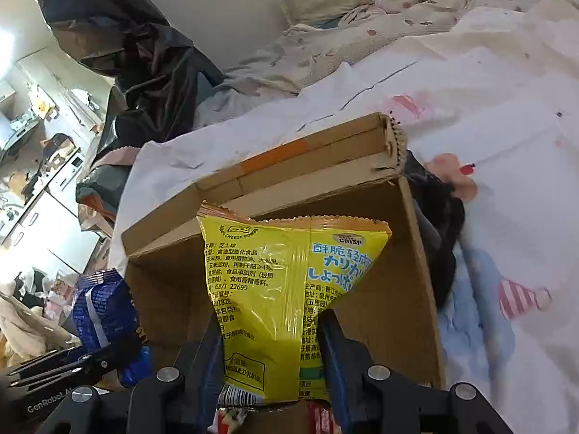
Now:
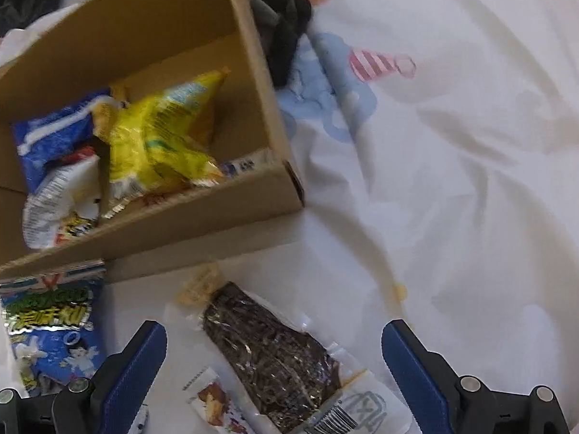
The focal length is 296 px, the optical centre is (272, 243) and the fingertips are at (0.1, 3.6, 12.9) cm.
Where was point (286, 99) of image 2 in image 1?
[441, 325]
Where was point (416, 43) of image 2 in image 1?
[552, 259]
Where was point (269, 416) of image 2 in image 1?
out of view
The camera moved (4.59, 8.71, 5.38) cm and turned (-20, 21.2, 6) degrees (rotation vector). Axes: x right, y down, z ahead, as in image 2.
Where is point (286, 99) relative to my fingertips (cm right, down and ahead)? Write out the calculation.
Match in image 1: (441, 325)
Lens distortion: too large to triangulate
Estimated depth ≈ 21.1 cm
Right of the camera ≈ 1.1 cm
Down from the camera ≈ -11.2 cm
From the fingertips = (right, down, depth) - fingertips = (1.1, -11.2, 21.1) - (0.1, 3.6, 12.9) = (1.0, -14.8, 8.2) cm
Between the fingers? no
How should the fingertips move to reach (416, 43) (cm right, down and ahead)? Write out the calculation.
Match in image 1: (552, 259)
Lens distortion: too large to triangulate
Estimated depth ≈ 17.7 cm
Right of the camera ≈ 11.6 cm
Down from the camera ≈ -16.1 cm
From the fingertips = (right, down, depth) - fingertips = (11.6, -16.1, 17.7) - (0.1, 3.6, 12.9) = (11.5, -19.7, 4.8) cm
Between the fingers? no
